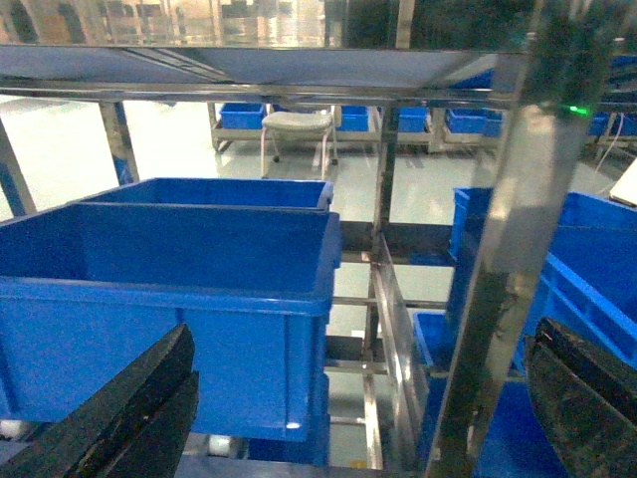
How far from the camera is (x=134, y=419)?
76 millimetres

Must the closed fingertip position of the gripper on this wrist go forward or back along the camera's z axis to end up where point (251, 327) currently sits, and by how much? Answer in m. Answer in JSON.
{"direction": "forward", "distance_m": 0.264}

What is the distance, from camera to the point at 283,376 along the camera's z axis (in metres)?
0.385

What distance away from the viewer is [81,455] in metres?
0.065

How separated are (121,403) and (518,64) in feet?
0.636

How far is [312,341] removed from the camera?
37.2 cm

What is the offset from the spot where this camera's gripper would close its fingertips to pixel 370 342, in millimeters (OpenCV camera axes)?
(126, 261, 1119)

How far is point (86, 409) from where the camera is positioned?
0.072 meters

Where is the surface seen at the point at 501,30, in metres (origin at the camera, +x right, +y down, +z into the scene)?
(0.073, -0.091, 0.167)

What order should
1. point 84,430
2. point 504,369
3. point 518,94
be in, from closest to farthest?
point 84,430
point 518,94
point 504,369

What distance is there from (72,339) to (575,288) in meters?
0.499

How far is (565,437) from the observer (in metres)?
0.086

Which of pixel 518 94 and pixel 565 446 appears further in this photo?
pixel 518 94

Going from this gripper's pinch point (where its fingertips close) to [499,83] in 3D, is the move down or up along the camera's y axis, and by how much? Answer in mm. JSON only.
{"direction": "up", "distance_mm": 103}

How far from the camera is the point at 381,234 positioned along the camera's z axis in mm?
1009

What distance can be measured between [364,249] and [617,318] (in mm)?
728

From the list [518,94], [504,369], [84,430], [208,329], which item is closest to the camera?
[84,430]

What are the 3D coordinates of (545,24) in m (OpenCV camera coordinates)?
(0.091, -0.093, 0.166)

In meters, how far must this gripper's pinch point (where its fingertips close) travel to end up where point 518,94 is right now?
0.146

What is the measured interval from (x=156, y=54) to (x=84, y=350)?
0.960 ft

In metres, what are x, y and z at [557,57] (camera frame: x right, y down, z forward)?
(0.100, -0.083, 0.172)

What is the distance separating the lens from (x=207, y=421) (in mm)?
414

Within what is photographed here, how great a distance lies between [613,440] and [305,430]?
0.374 meters

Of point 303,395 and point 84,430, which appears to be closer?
point 84,430

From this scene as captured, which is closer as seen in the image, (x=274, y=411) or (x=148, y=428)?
(x=148, y=428)

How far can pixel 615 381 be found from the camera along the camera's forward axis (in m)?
0.077

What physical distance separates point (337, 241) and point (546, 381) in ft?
1.487
